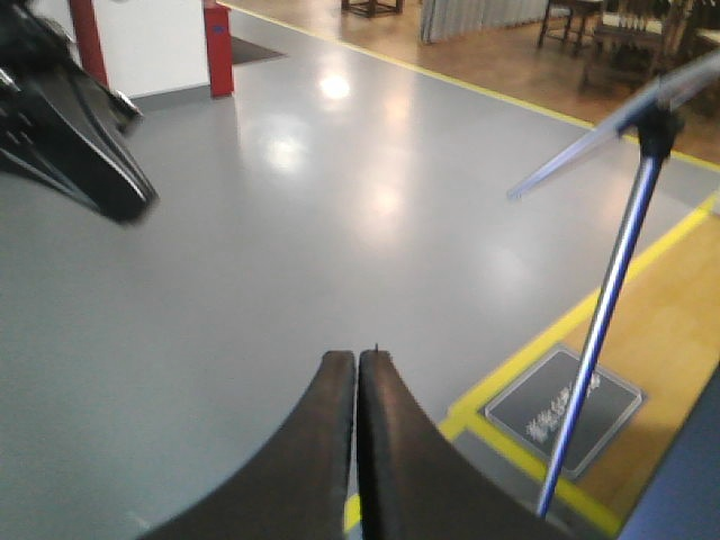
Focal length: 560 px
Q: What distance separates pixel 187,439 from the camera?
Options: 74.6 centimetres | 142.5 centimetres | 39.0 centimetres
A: 142.5 centimetres
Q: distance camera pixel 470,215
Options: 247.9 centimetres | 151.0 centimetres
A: 247.9 centimetres
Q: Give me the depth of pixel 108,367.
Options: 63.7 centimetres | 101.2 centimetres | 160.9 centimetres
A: 160.9 centimetres
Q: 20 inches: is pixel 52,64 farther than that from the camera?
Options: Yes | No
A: No
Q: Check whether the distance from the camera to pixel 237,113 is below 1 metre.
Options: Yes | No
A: No
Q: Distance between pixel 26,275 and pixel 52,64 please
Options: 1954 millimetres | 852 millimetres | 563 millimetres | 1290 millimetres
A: 1954 millimetres
